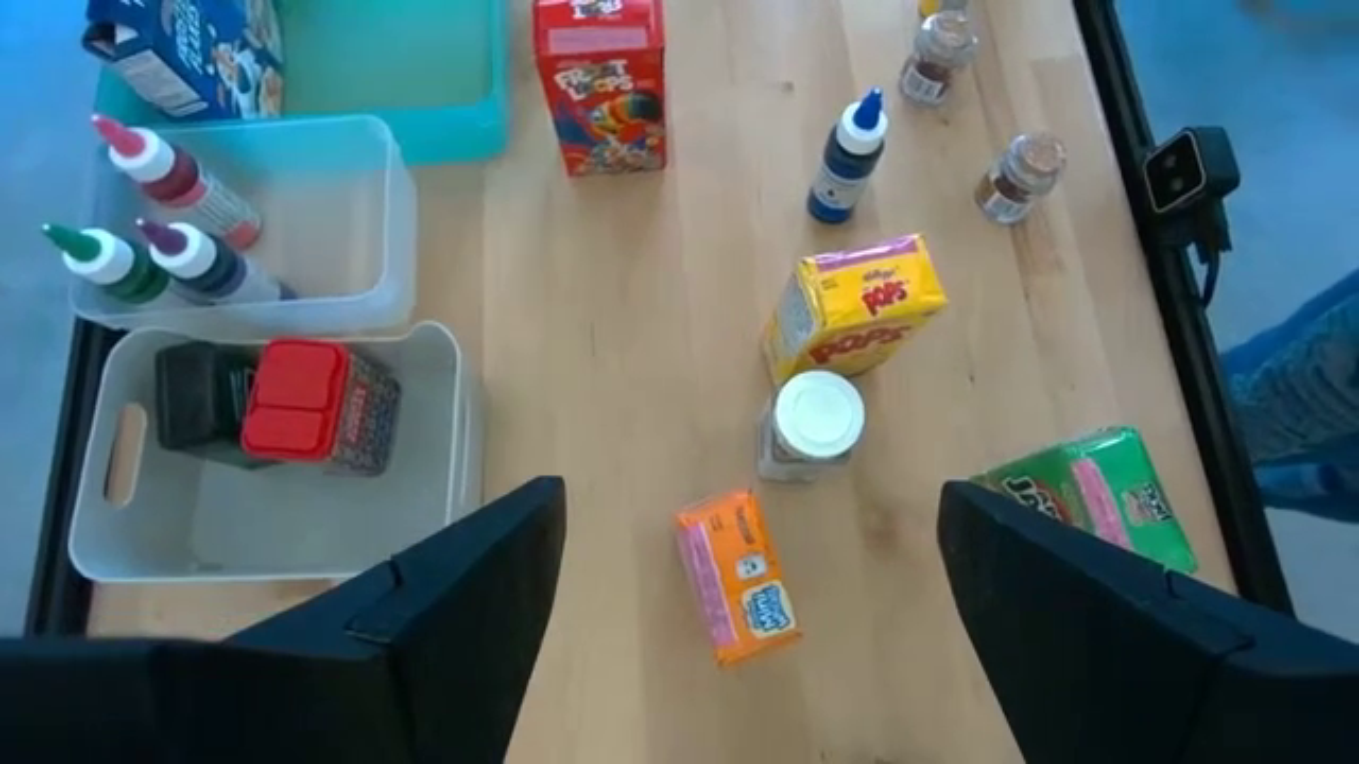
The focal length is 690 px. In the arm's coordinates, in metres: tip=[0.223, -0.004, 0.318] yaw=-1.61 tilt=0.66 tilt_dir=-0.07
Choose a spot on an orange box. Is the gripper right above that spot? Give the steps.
Orange box: at (729, 554)
Spot straight below the gripper: (702, 575)
Gap right in the image ~ 0.013 m
Gap up in the image ~ 0.010 m
Image right, in the arm's axes = (cos(yaw), sin(yaw)) = (cos(-1.61), sin(-1.61)) = (-0.039, -0.999)
Image up, in the arm's axes = (-sin(yaw), cos(yaw)) = (0.999, -0.039)
Move = gap right * image right + gap up * image up = 0.013 * (-0.039, -0.999) + 0.010 * (0.999, -0.039) = (0.009, -0.013) m
New position = tip + move = (0.223, -0.004) + (0.009, -0.013) = (0.232, -0.017) m
Distance to move = sqrt(0.009**2 + (-0.013)**2) = 0.016 m
Lined up (within 0.02 m)? 0.016 < 0.02, so yes
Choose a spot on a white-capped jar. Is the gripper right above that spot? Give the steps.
White-capped jar: at (814, 414)
Spot straight below the gripper: (702, 575)
Gap right in the image ~ 0.058 m
Gap up in the image ~ 0.078 m
Image right, in the arm's axes = (cos(yaw), sin(yaw)) = (cos(-1.61), sin(-1.61)) = (-0.039, -0.999)
Image up, in the arm's axes = (-sin(yaw), cos(yaw)) = (0.999, -0.039)
Move = gap right * image right + gap up * image up = 0.058 * (-0.039, -0.999) + 0.078 * (0.999, -0.039) = (0.076, -0.061) m
New position = tip + move = (0.223, -0.004) + (0.076, -0.061) = (0.299, -0.065) m
Distance to move = sqrt(0.076**2 + (-0.061)**2) = 0.097 m
Lined up (within 0.02 m)? 0.097 >= 0.02, so no
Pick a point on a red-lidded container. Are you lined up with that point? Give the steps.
Red-lidded container: at (323, 393)
Spot straight below the gripper: (702, 575)
Gap right in the image ~ -0.200 m
Gap up in the image ~ 0.096 m
Image right, in the arm's axes = (cos(yaw), sin(yaw)) = (cos(-1.61), sin(-1.61)) = (-0.039, -0.999)
Image up, in the arm's axes = (-sin(yaw), cos(yaw)) = (0.999, -0.039)
Move = gap right * image right + gap up * image up = -0.200 * (-0.039, -0.999) + 0.096 * (0.999, -0.039) = (0.104, 0.196) m
New position = tip + move = (0.223, -0.004) + (0.104, 0.196) = (0.327, 0.192) m
Distance to move = sqrt(0.104**2 + 0.196**2) = 0.222 m
Lined up (within 0.02 m)? 0.222 >= 0.02, so no
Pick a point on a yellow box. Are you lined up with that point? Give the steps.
Yellow box: at (865, 293)
Spot straight below the gripper: (702, 575)
Gap right in the image ~ 0.083 m
Gap up in the image ~ 0.134 m
Image right, in the arm's axes = (cos(yaw), sin(yaw)) = (cos(-1.61), sin(-1.61)) = (-0.039, -0.999)
Image up, in the arm's axes = (-sin(yaw), cos(yaw)) = (0.999, -0.039)
Move = gap right * image right + gap up * image up = 0.083 * (-0.039, -0.999) + 0.134 * (0.999, -0.039) = (0.131, -0.088) m
New position = tip + move = (0.223, -0.004) + (0.131, -0.088) = (0.354, -0.092) m
Distance to move = sqrt(0.131**2 + (-0.088)**2) = 0.158 m
Lined up (within 0.02 m)? 0.158 >= 0.02, so no
